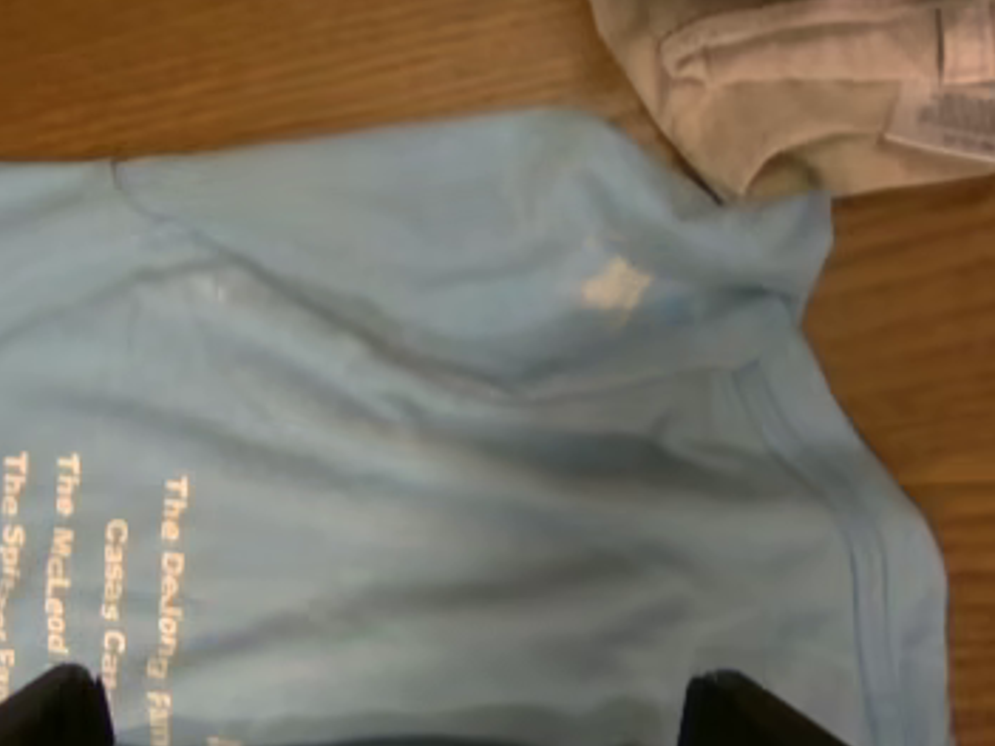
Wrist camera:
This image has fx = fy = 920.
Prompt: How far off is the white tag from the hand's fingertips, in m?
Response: 0.222 m in a straight line.

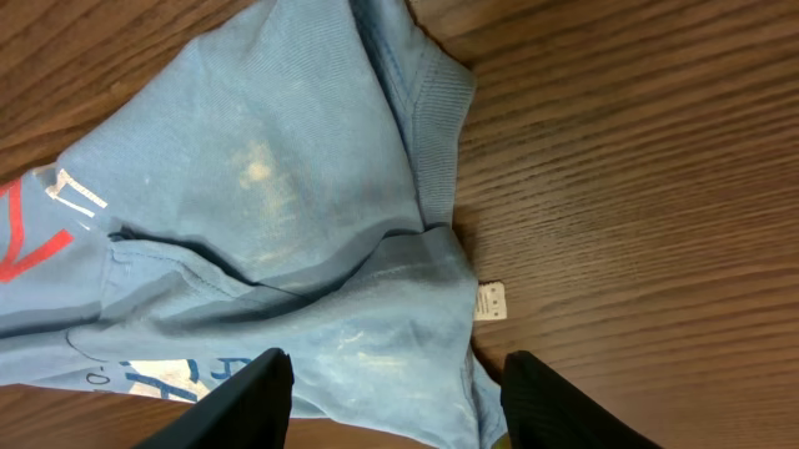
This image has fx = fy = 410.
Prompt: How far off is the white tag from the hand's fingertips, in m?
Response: 0.123 m in a straight line.

